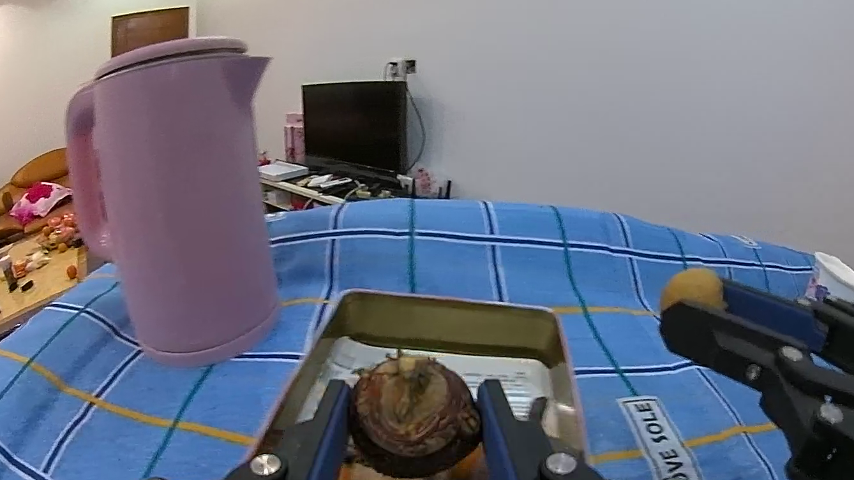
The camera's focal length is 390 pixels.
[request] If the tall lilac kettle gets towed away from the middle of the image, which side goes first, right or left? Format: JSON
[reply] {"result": "left"}
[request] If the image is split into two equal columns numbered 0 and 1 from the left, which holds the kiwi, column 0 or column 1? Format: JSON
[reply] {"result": "column 1"}
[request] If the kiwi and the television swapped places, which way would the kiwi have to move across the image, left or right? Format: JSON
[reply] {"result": "left"}
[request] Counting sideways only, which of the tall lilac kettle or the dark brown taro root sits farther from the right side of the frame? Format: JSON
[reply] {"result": "the tall lilac kettle"}
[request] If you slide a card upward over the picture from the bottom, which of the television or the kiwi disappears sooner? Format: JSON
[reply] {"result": "the kiwi"}
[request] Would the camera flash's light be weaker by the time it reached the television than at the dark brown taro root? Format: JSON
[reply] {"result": "yes"}
